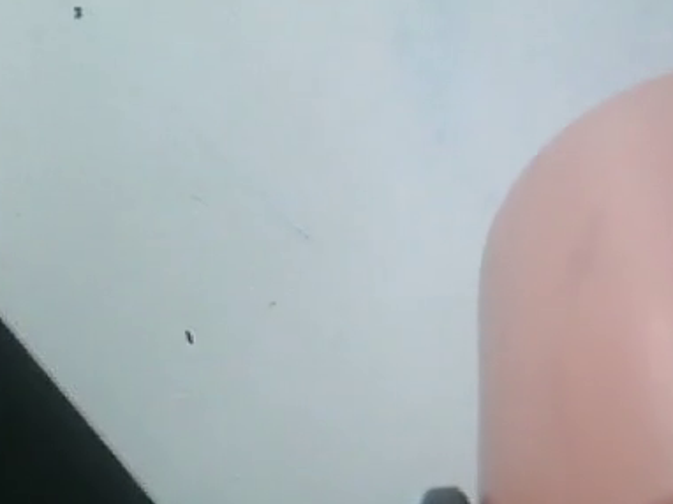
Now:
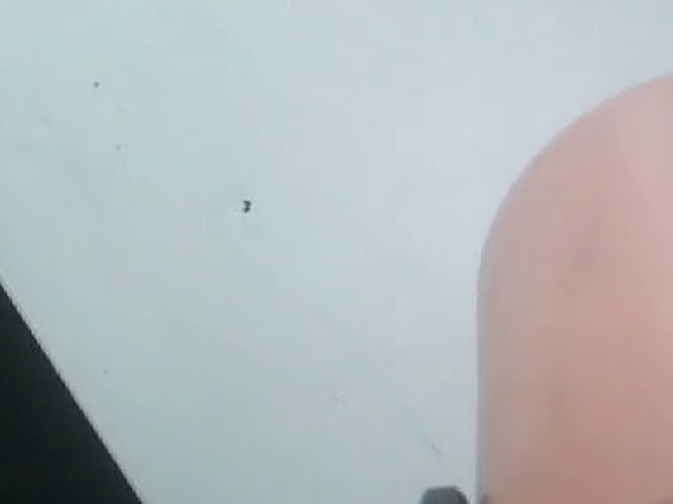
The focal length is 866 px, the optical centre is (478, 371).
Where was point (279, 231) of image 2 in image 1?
[104, 41]
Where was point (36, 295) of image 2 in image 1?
out of view
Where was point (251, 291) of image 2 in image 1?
[85, 104]
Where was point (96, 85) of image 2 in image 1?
out of view
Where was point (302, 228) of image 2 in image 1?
[126, 35]
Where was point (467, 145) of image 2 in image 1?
out of view
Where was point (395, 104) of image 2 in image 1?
out of view
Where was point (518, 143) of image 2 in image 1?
out of view
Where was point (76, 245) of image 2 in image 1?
out of view
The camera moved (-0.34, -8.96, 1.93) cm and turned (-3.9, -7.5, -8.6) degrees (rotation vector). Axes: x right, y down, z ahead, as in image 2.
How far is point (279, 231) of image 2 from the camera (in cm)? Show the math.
Same point in image 1: (104, 41)
Lens distortion: small
Without the rotation = (104, 41) rotated by (3.9, 7.5, 8.6) degrees = (279, -56)
Disparity in y = -56 - 231 = -287 px
Pixels from centre = -56 - 371 = -427 px
Depth = (focal length * move down - pixels from centre * move ahead) / disparity = (866 * (-8.96) - (-427) * 1.93) / (-287) = (-7759.36 - (-824.11)) / (-287) = -6935.25 / (-287) = 24.2 cm
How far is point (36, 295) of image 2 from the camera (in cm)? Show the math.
Same point in image 1: out of view, so can't triangulate
Depth ≈ 25.5 cm
